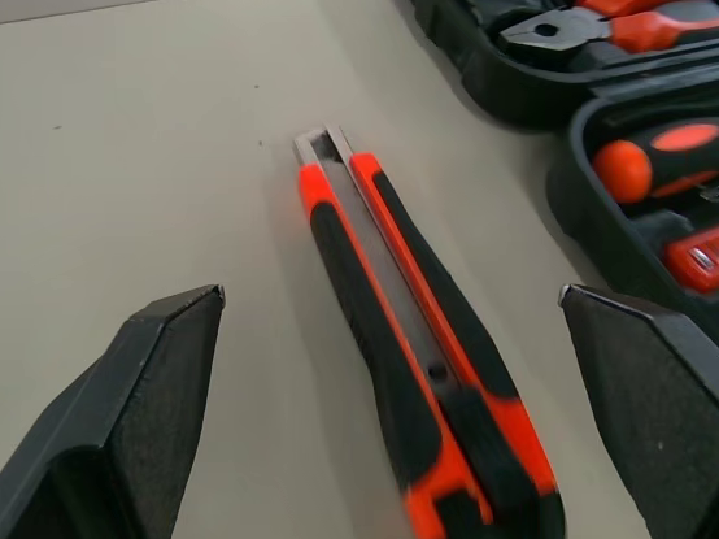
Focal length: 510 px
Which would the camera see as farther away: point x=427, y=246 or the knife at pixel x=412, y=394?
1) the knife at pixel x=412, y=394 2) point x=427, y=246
2)
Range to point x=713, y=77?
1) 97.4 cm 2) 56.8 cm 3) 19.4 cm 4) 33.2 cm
3)
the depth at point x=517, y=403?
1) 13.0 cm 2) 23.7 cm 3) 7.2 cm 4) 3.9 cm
1)
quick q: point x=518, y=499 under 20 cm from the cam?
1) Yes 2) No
1)
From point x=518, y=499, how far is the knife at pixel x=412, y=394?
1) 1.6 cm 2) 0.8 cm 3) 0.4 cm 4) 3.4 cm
4)
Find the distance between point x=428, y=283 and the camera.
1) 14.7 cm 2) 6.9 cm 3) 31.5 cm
1)
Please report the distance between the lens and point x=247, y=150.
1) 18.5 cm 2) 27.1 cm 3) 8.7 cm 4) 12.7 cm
1)
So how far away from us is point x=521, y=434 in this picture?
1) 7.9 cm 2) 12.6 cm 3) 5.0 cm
2)
